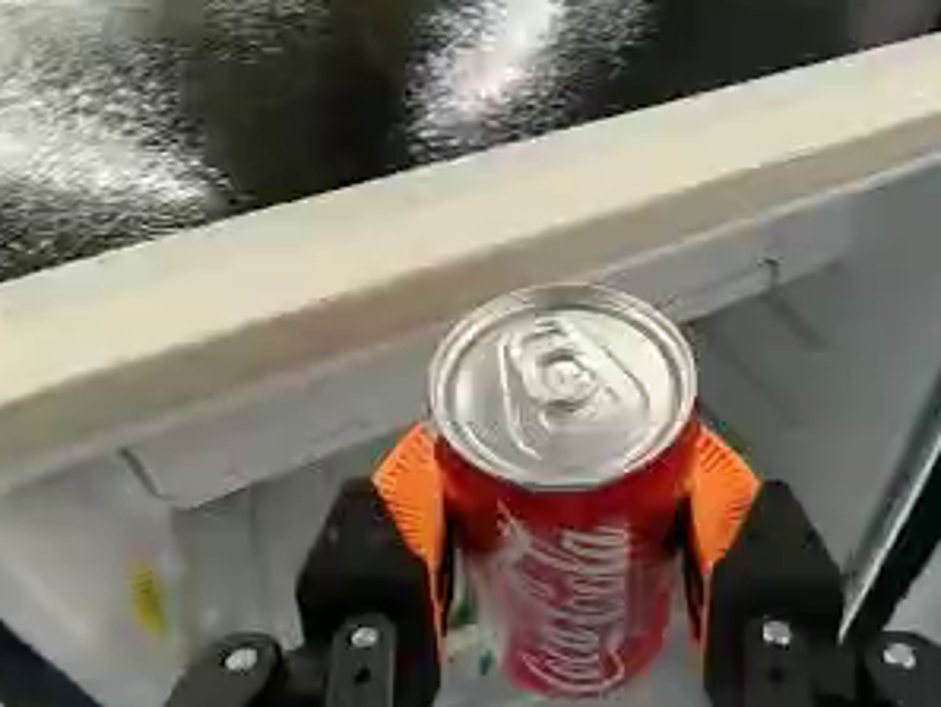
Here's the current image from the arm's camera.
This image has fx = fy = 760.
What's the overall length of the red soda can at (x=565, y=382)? 10.5 cm
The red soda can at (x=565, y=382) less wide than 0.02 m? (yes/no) no
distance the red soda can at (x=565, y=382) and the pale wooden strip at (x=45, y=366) 13.5 cm
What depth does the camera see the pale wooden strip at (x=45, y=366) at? 19.1 cm
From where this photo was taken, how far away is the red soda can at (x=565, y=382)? 16.2 cm
